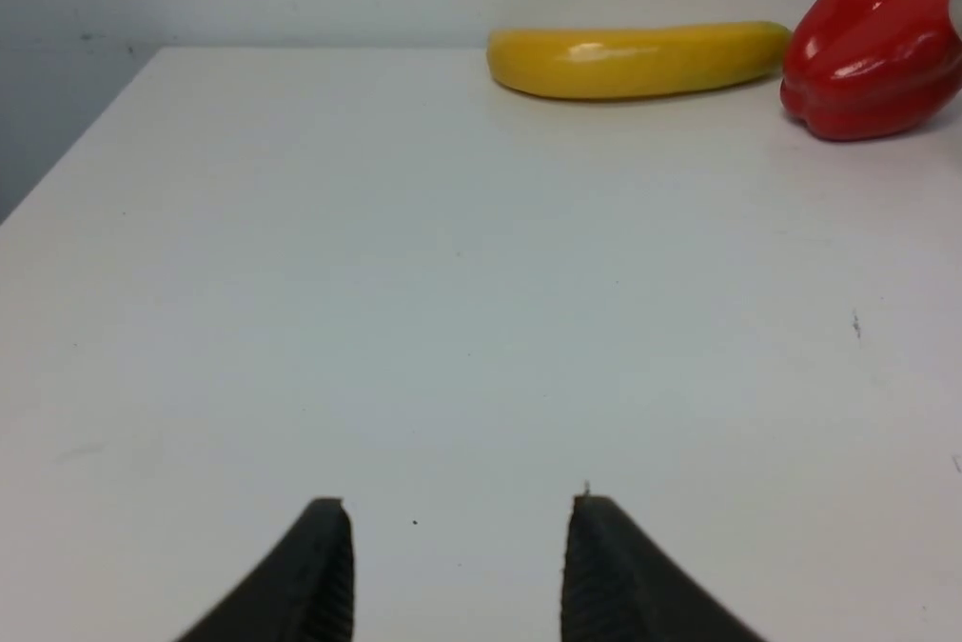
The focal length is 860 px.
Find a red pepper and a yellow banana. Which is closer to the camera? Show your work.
Red pepper: pixel (874, 62), depth ≈ 40.3 cm
Yellow banana: pixel (637, 57), depth ≈ 46.5 cm
Comparison: 40.3 < 46.5
Answer: red pepper
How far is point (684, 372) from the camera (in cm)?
32.1
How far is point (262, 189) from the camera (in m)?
0.435
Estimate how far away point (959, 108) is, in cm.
46.1
